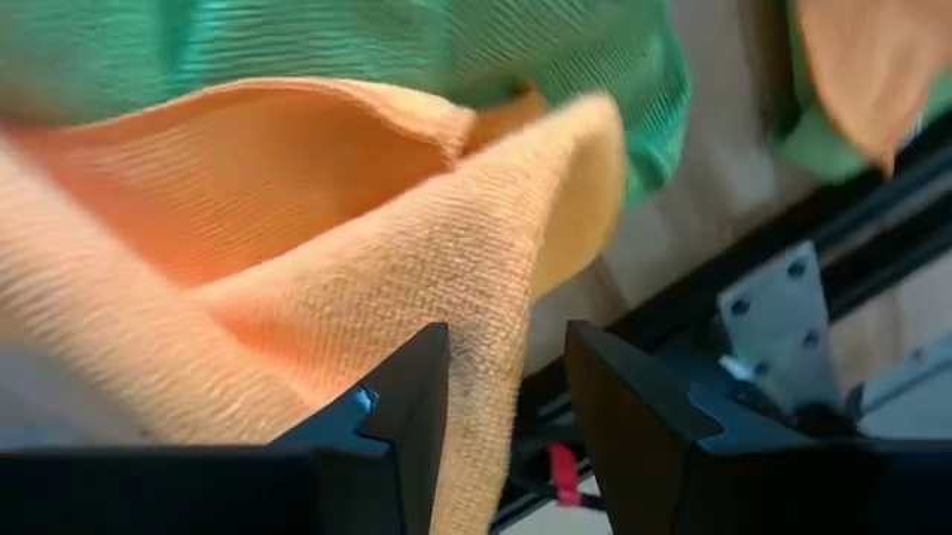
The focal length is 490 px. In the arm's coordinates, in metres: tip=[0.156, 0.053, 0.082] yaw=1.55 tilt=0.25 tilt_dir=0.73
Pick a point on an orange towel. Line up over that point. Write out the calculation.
Orange towel: pixel (484, 321)
Spot straight below the gripper: (519, 344)
Error right in the picture ≈ -0.008 m
Error up in the picture ≈ 0.005 m
Picture right, in the arm's axes = (cos(yaw), sin(yaw)) = (cos(1.55), sin(1.55)) = (0.021, 1.000)
Picture up, in the arm's axes = (-sin(yaw), cos(yaw)) = (-1.000, 0.021)
Move = error right × picture right + error up × picture up = -0.008 × (0.021, 1.000) + 0.005 × (-1.000, 0.021) = (-0.005, -0.008) m
New position = tip + move = (0.156, 0.053) + (-0.005, -0.008) = (0.151, 0.045) m
Length of the move = √((-0.005)² + (-0.008)²) = 0.009 m
Lined up already (within 0.02 m)? 0.009 < 0.02, so yes
